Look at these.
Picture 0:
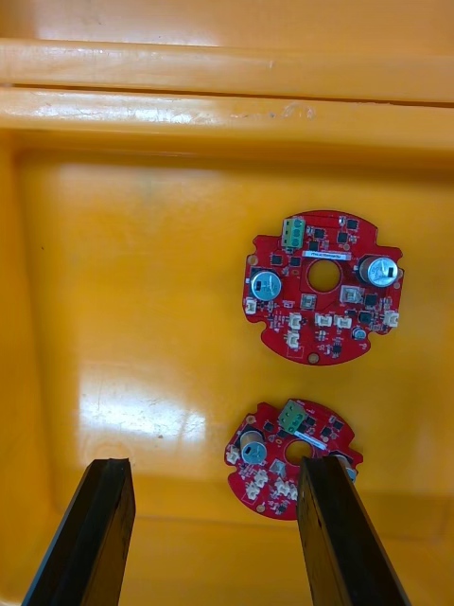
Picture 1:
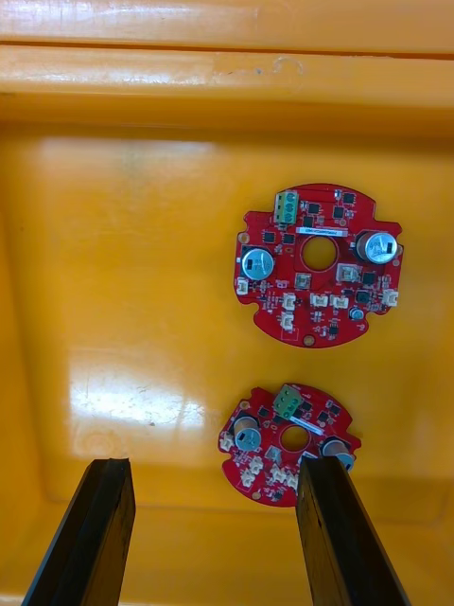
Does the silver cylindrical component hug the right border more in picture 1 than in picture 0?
yes
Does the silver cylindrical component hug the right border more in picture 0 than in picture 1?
no
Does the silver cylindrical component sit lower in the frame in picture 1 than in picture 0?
no
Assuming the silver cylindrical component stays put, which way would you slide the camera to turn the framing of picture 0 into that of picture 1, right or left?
left
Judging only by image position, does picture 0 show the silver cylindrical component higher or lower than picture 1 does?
lower
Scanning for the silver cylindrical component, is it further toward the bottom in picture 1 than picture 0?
no
